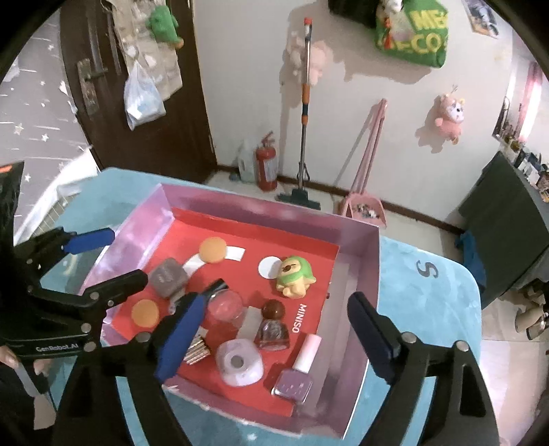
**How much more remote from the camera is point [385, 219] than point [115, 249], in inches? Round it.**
approx. 38 inches

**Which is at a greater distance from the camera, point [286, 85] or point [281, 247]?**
point [286, 85]

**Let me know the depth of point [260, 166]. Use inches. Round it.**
approx. 49 inches

